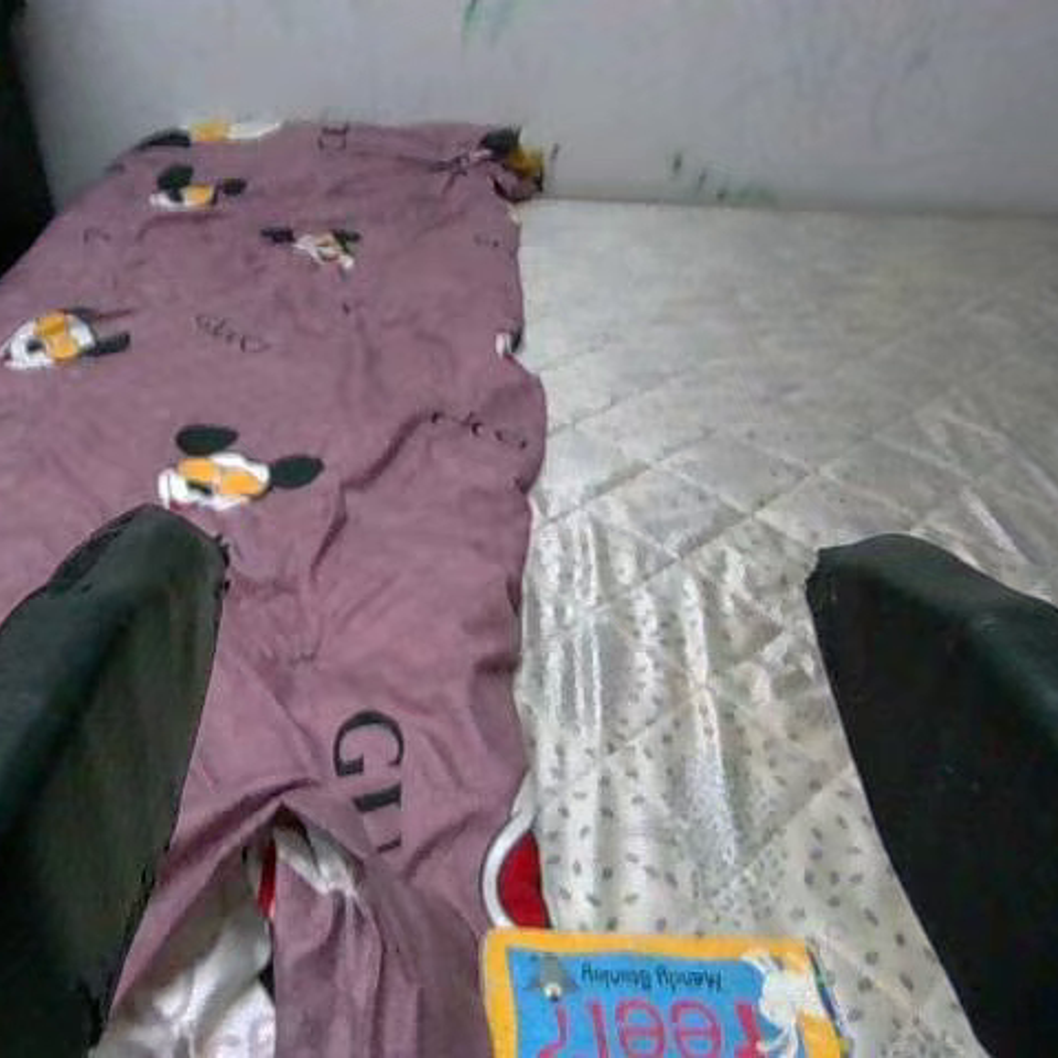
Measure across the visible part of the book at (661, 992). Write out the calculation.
Physical size ≈ 16.5 cm
Edges: (483, 992), (827, 992)
Size in pixels = 827 − 483 = 344 px
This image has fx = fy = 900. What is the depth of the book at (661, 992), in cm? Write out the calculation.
Distance = focal length × physical size / size in pixels = 900 × 16.5 / 344 = 43.2 cm
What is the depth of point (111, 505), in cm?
70.4
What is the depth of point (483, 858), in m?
0.457
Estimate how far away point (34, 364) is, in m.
0.887
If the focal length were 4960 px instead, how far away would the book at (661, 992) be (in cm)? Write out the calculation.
Distance = focal length × physical size / size in pixels = 4960 × 16.5 / 344 = 237.9 cm
